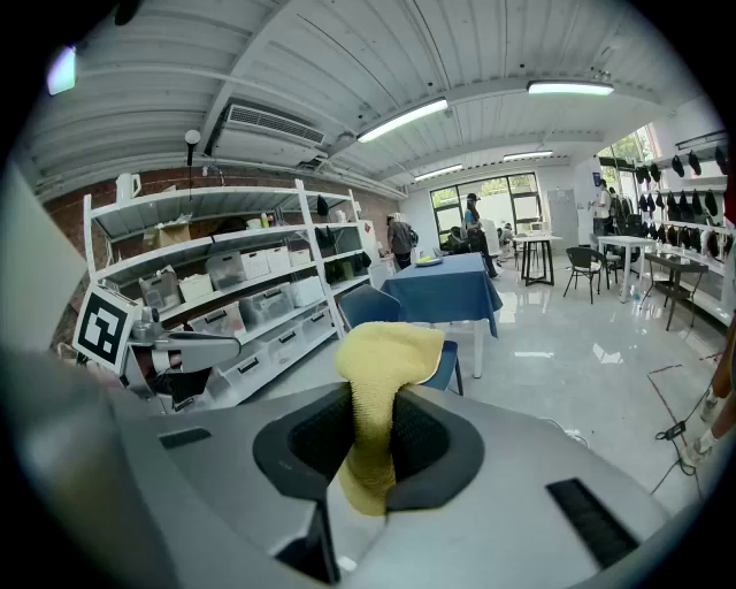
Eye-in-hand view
**Question:** Estimate the real-world distance between the yellow cloth at pixel (x=385, y=357) and pixel (x=382, y=147).
Options: 4.0 m | 9.7 m | 6.3 m | 2.6 m
**Answer:** 4.0 m

**Question:** Is it the yellow cloth at pixel (x=385, y=357) or pixel (x=376, y=250) that's farther from the camera?
Options: pixel (x=376, y=250) | the yellow cloth at pixel (x=385, y=357)
**Answer:** pixel (x=376, y=250)

**Question:** which one is more distant pixel (x=257, y=326) or pixel (x=382, y=147)
Options: pixel (x=257, y=326) | pixel (x=382, y=147)
**Answer:** pixel (x=382, y=147)

**Question:** Can you tell how far pixel (x=385, y=259) is from the camera?
Options: 7.6 m | 3.6 m
**Answer:** 3.6 m

**Question:** Camera distance of pixel (x=255, y=383)?
Options: 1.2 m | 0.7 m | 0.4 m | 0.2 m
**Answer:** 1.2 m

**Question:** Where along the depth axis is pixel (x=289, y=346), counting from the camera?
Options: 1.6 m | 0.2 m | 0.8 m | 0.4 m
**Answer:** 1.6 m

**Question:** What distance is there between pixel (x=289, y=346) and pixel (x=255, y=383)?
Options: 0.9 m | 1.9 m | 0.5 m | 0.2 m
**Answer:** 0.5 m

